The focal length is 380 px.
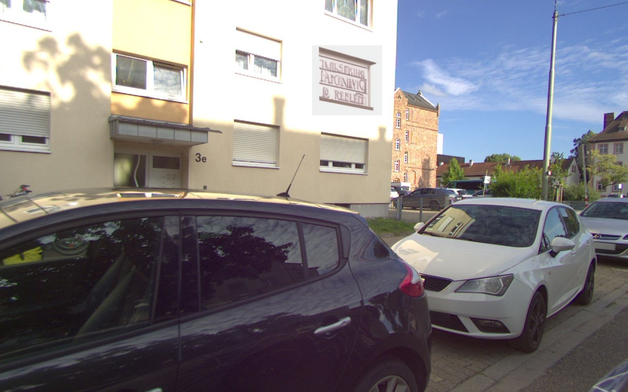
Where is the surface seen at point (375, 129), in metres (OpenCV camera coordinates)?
(2.47, -2.59, 15.64)

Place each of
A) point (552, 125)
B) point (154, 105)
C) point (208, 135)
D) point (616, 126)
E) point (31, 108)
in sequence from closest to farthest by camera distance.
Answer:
point (31, 108) < point (154, 105) < point (208, 135) < point (552, 125) < point (616, 126)

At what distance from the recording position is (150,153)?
35.7ft

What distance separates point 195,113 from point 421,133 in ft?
225

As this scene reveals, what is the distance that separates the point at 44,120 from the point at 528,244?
33.1 feet

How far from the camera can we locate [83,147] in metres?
9.26

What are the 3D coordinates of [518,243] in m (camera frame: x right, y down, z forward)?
(2.19, 0.49, 4.22)

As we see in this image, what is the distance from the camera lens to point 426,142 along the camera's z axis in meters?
75.6

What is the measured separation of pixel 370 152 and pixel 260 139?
5.04 metres

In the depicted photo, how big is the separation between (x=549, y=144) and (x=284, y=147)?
14684 millimetres

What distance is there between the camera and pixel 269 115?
1253 centimetres

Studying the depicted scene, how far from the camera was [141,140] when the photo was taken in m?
10.3

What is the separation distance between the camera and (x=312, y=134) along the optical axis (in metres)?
13.6

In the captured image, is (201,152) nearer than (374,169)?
Yes

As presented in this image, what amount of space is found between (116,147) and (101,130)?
0.82 meters

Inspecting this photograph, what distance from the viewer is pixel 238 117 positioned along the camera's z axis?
11811 mm

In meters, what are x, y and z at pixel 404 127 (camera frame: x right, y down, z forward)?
(16.36, -12.06, 70.74)

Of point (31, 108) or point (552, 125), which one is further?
point (552, 125)

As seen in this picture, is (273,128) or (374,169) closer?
(273,128)

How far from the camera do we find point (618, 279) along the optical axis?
7.19m

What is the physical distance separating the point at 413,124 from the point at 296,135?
63958 mm

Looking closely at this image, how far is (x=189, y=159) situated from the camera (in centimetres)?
1095

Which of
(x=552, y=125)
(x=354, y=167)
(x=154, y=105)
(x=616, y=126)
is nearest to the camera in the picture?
(x=154, y=105)
